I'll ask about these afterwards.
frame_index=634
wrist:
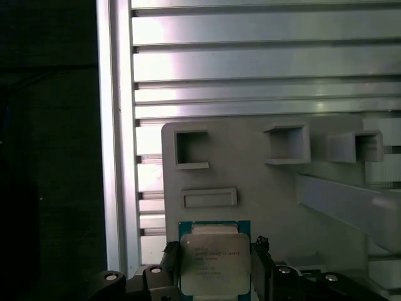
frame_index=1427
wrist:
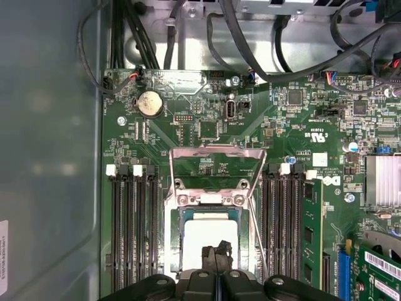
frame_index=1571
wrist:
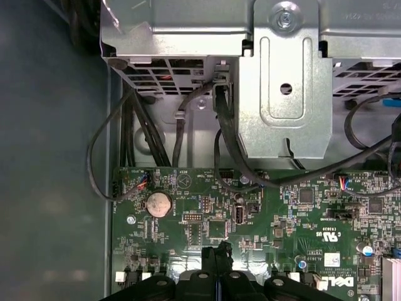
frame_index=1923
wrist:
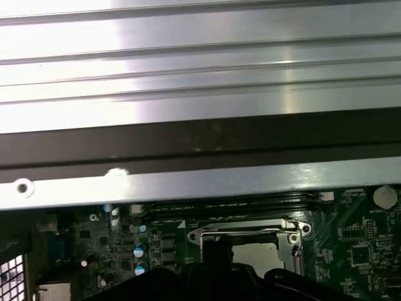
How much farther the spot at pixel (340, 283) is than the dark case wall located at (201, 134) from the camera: 15.0 cm.
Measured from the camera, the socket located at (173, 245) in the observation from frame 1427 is 20.7 cm away.
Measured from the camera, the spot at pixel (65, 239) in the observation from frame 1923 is 20.6 cm away.
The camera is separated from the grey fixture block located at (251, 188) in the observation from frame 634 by 26.5 cm.
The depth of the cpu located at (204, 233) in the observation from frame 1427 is 20.2 cm.
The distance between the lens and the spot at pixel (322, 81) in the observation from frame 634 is 27.1 cm.
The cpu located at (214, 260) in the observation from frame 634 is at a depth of 15.0 cm.
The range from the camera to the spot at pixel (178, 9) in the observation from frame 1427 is 22.0 cm.
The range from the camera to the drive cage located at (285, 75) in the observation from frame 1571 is 12.8 cm.
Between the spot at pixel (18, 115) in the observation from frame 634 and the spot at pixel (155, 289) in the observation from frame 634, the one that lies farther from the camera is the spot at pixel (18, 115) in the observation from frame 634.
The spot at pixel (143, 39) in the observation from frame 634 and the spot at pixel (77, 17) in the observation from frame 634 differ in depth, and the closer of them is the spot at pixel (143, 39) in the observation from frame 634.
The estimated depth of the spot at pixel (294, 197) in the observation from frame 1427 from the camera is 20.9 cm.
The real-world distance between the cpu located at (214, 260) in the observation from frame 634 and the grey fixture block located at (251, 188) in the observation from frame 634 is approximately 12.7 cm.
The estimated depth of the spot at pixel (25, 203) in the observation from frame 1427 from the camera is 11.6 cm.
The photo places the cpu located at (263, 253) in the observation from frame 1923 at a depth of 20.1 cm.
